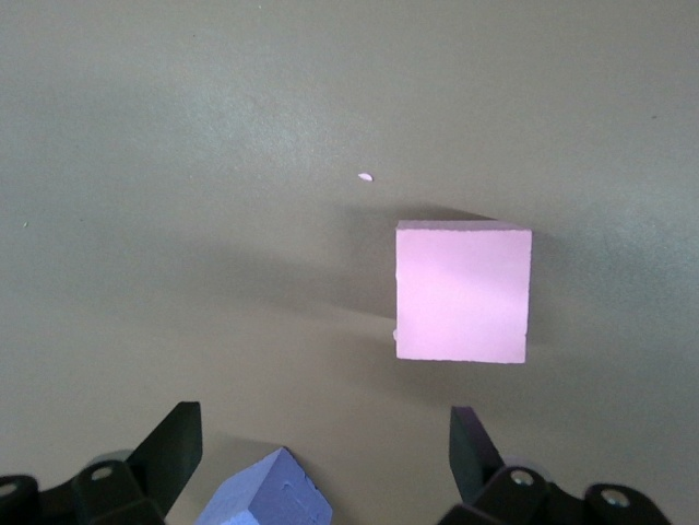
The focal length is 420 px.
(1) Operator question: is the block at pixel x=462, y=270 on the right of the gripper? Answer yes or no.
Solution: Yes.
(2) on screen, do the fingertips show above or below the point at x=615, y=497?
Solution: Above.
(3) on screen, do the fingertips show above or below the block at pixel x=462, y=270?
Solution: Below.
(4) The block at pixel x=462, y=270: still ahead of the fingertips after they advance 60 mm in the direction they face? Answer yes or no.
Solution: No.
